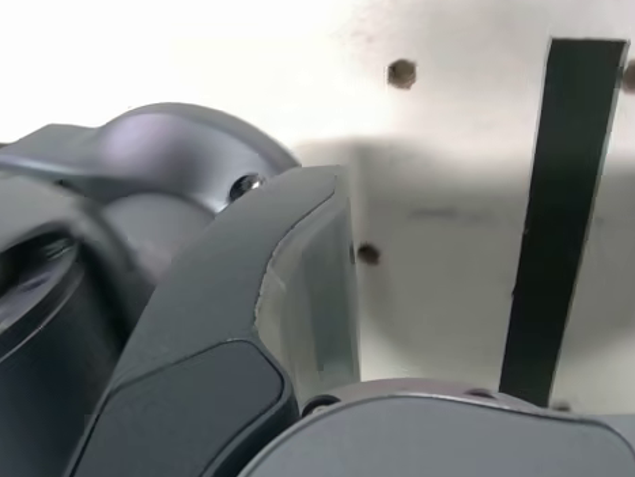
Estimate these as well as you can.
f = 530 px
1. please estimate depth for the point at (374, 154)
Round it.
about 0.17 m
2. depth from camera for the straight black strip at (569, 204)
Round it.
about 0.16 m
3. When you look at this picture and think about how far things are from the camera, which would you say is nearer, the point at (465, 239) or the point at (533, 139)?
the point at (533, 139)
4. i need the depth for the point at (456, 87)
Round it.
about 0.15 m
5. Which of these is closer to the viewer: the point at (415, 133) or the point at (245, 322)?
the point at (245, 322)
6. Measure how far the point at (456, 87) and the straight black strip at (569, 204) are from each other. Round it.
about 0.05 m
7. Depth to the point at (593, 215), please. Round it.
about 0.16 m
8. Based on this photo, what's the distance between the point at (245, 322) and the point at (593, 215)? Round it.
about 0.13 m
